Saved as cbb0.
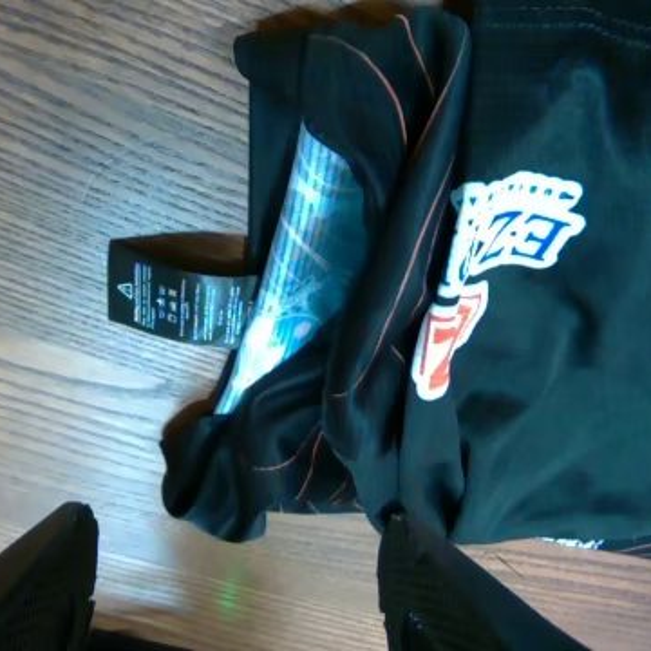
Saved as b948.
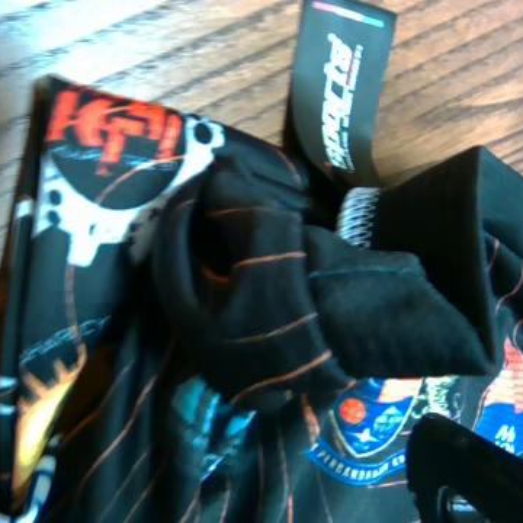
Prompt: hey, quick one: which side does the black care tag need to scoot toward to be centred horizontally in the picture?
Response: left

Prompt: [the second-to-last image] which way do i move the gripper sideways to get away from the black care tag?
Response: right

